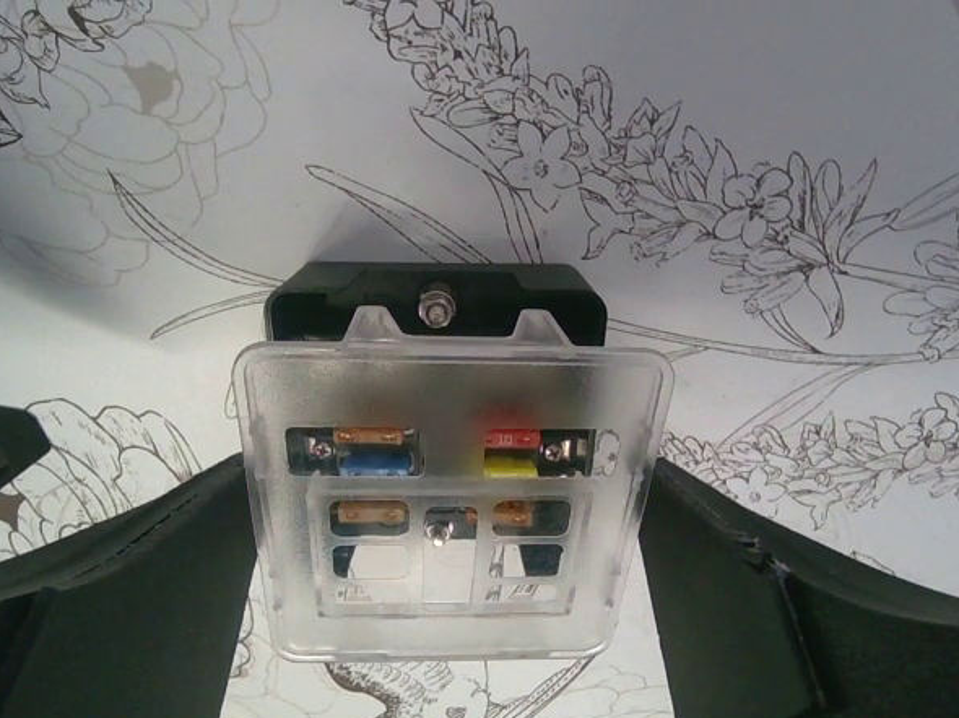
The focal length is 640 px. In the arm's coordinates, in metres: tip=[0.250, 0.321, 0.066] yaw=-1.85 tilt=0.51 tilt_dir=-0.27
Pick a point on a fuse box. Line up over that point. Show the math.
Fuse box: pixel (449, 480)
Spot straight below the gripper: (432, 470)
Offset right in the picture ~ 0.005 m
Offset up in the picture ~ 0.008 m
Picture right, in the arm's axes = (cos(yaw), sin(yaw)) = (cos(-1.85), sin(-1.85)) = (-0.276, -0.961)
Picture up, in the arm's axes = (-sin(yaw), cos(yaw)) = (0.961, -0.276)
Move = offset right * picture right + offset up * picture up = 0.005 * (-0.276, -0.961) + 0.008 * (0.961, -0.276) = (0.006, -0.007) m
Goal = tip + move = (0.250, 0.321) + (0.006, -0.007) = (0.256, 0.314) m
Length of the move = sqrt(0.006**2 + (-0.007)**2) = 0.009 m
Lined up before moving (within 0.02 m)? 0.009 < 0.02, so yes
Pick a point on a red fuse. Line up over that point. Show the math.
Red fuse: pixel (501, 439)
Spot straight below the gripper: (432, 470)
Offset right in the picture ~ 0.015 m
Offset up in the picture ~ 0.017 m
Picture right, in the arm's axes = (cos(yaw), sin(yaw)) = (cos(-1.85), sin(-1.85)) = (-0.276, -0.961)
Picture up, in the arm's axes = (-sin(yaw), cos(yaw)) = (0.961, -0.276)
Move = offset right * picture right + offset up * picture up = 0.015 * (-0.276, -0.961) + 0.017 * (0.961, -0.276) = (0.012, -0.019) m
Goal = tip + move = (0.250, 0.321) + (0.012, -0.019) = (0.262, 0.302) m
Length of the move = sqrt(0.012**2 + (-0.019)**2) = 0.022 m
Lined up before moving (within 0.02 m)? 0.022 >= 0.02, so no
